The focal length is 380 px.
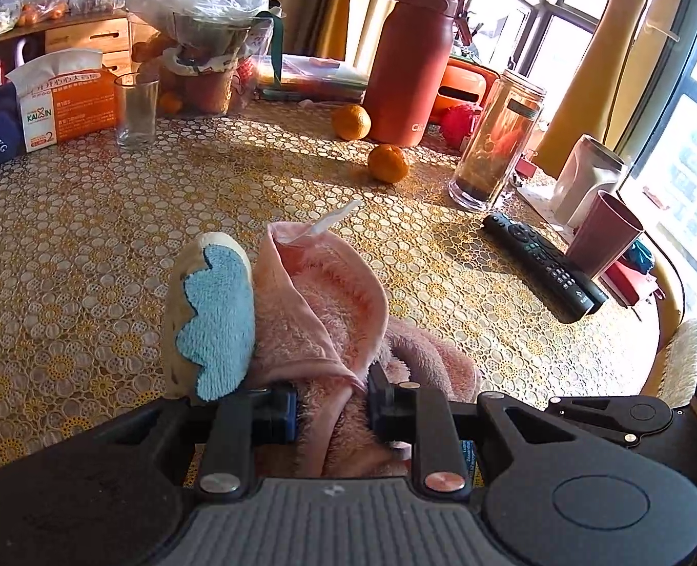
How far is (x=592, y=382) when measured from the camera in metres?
0.299

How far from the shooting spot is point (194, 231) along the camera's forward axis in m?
0.294

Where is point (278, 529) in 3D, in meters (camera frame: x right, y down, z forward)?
(-0.010, 0.038, 0.049)

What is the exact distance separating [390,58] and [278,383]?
0.476 m

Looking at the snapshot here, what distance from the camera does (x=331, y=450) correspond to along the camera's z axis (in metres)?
0.101

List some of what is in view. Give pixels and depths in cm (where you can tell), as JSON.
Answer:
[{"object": "red flask", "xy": [409, 60], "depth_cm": 43.6}, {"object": "remote control", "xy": [545, 265], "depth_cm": 37.9}, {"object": "glass jar", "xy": [498, 142]}, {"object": "pink fleece cloth", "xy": [332, 316], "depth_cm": 12.8}, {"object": "empty tumbler", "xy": [136, 109], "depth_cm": 33.1}, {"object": "maroon cup", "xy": [603, 234], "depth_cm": 36.8}]

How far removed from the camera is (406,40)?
0.420 metres

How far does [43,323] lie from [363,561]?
0.253m

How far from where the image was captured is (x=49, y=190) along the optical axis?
278 mm

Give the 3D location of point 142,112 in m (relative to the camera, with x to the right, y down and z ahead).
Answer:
(-0.219, -0.182, 0.339)

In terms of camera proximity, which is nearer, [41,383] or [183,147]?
[41,383]

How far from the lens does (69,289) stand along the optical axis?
21.9 cm

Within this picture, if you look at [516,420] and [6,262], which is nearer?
[516,420]

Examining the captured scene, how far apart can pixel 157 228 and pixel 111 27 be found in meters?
1.396

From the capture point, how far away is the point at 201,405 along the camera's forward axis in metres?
0.088

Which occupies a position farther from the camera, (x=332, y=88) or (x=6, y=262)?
(x=332, y=88)

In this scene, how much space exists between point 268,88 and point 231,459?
58.2 cm

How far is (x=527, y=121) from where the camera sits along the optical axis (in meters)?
0.355
